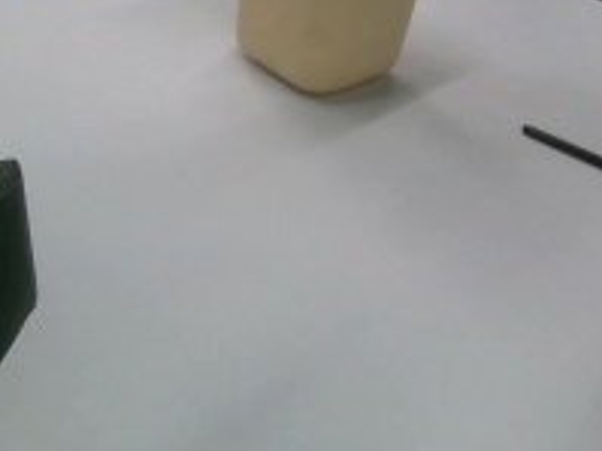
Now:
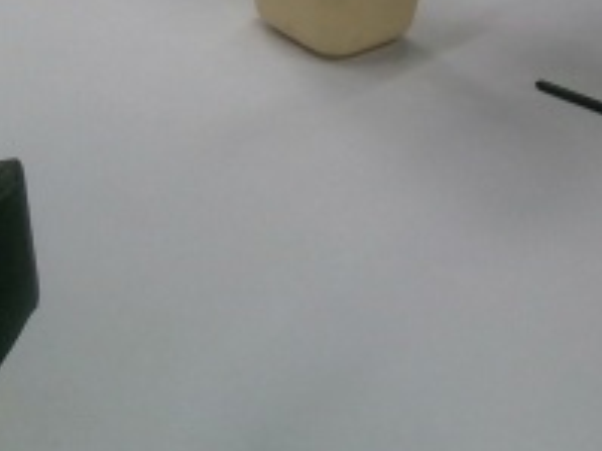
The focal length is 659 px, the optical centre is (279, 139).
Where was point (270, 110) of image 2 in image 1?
[248, 153]
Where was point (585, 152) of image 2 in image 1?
[571, 207]
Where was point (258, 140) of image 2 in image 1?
[234, 188]
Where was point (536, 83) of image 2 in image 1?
[523, 128]
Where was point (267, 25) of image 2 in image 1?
[249, 58]
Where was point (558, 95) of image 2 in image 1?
[543, 141]
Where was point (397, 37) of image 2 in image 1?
[382, 74]
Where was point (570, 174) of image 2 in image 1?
[555, 231]
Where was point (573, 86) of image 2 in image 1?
[559, 132]
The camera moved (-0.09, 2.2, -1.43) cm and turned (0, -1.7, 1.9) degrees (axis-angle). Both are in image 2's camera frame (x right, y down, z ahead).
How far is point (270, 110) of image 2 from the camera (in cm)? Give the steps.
Same point in image 1: (248, 153)
Lens distortion: small
Corrected for the turn = (248, 153) rotated by (0, 1.7, -1.9) degrees = (268, 154)
Parallax in y = 154 − 110 = 44 px
Pixels from centre = 154 − 139 = 15 px
Depth = (focal length × move down − pixels from centre × move ahead) ÷ parallax = (659 × 2.2 − 15 × (-1.43)) ÷ 44 = (1449.8 − (-21.45)) ÷ 44 = 1471.25 ÷ 44 = 33.4 cm
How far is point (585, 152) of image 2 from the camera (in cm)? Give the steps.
Same point in image 1: (571, 207)
Lens distortion: small
Corrected for the turn = (571, 207) rotated by (0, 1.7, -1.9) degrees = (597, 198)
Parallax in y = 198 − 152 = 46 px
Pixels from centre = 198 − 139 = 59 px
Depth = (focal length × move down − pixels from centre × move ahead) ÷ parallax = (659 × 2.2 − 59 × (-1.43)) ÷ 46 = (1449.8 − (-84.37)) ÷ 46 = 1534.17 ÷ 46 = 33.4 cm
